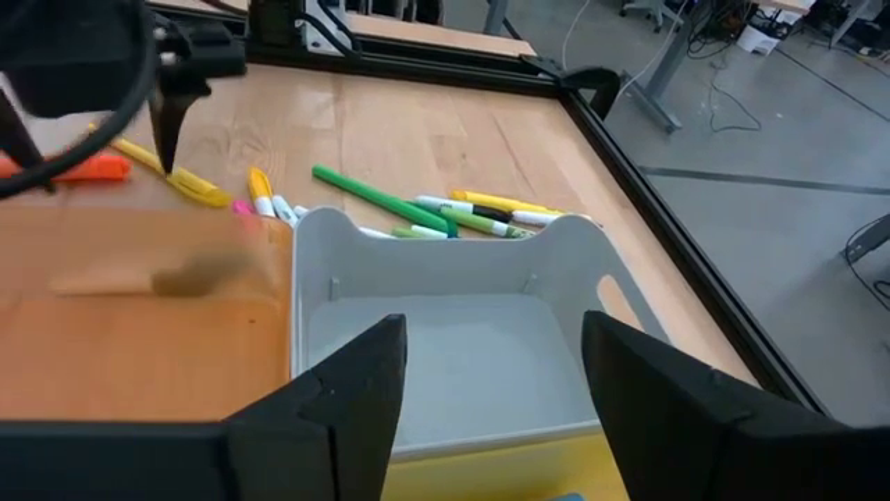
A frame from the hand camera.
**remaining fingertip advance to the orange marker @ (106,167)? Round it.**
24 cm.

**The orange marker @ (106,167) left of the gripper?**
Yes.

